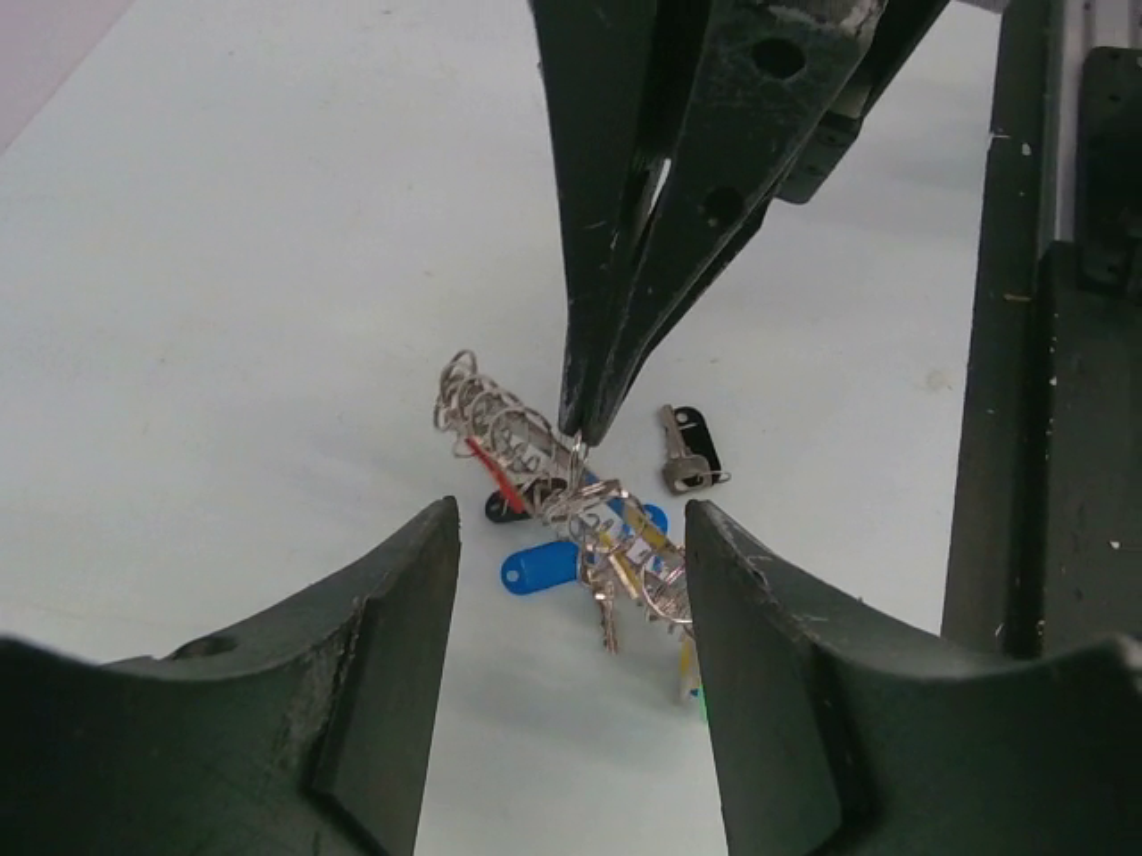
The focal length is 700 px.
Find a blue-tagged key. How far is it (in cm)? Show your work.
Location: (536, 571)
Edge pixels: (534, 546), (546, 589)
Size in pixels = √((546 - 534)² + (589 - 546)²) = 45 px
Actual size ≈ 2.2 cm
Distance from the camera = focal length × actual size / size in pixels = 700 × 2.2 / 45 = 34.2 cm
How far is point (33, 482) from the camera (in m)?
0.407
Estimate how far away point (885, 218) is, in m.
0.438
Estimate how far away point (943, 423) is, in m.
0.374
